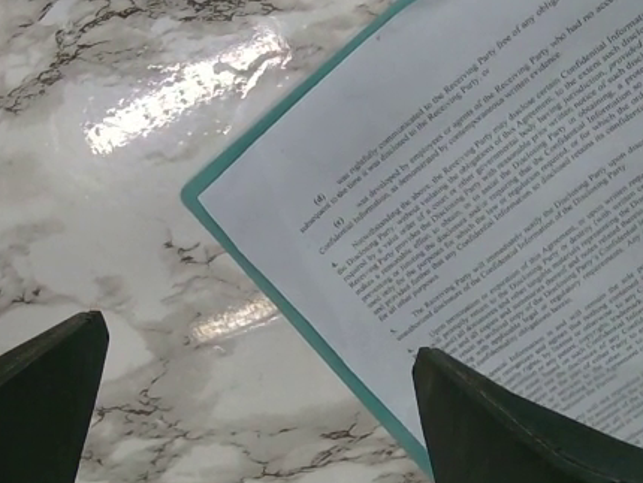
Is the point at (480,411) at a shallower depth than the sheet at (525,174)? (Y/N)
Y

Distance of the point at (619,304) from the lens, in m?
It's 0.27 meters away.

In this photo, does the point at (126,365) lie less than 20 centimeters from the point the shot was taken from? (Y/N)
N

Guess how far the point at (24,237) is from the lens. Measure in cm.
Somewhere near 25 centimeters.

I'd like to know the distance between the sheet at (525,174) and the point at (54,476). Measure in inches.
They're about 8 inches apart.

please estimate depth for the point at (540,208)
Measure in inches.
About 10 inches from the camera.

